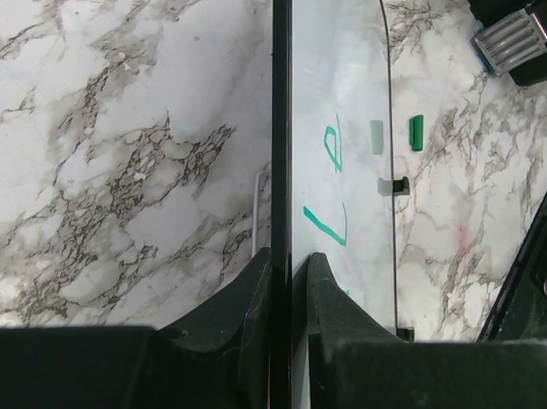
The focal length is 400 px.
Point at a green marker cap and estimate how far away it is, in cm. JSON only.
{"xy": [416, 132], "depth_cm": 45.8}
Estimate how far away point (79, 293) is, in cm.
27.6
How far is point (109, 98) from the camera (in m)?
0.298
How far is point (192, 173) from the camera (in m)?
0.325
